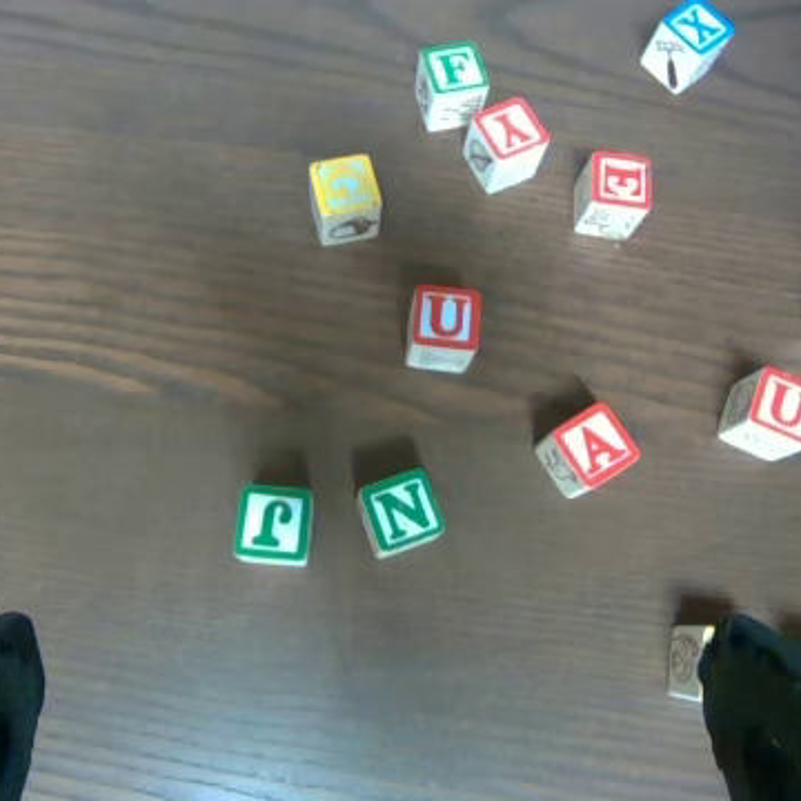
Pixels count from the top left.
Q: In the direction the gripper is pointing, how far off is the green-lettered cube located at (x=274, y=512)? A rough figure will do.
A: 180 mm
Q: In the direction the fingers point, how far is the red-faced cube located at (x=586, y=452) ahead of the jaws? A rough figure will do.
A: 204 mm
Q: How do I reposition the tool tip sideways and up or down so it's aimed at the yellow-faced cube located at (x=343, y=176)? A rough figure will do.
A: 11 mm left; 16 mm up
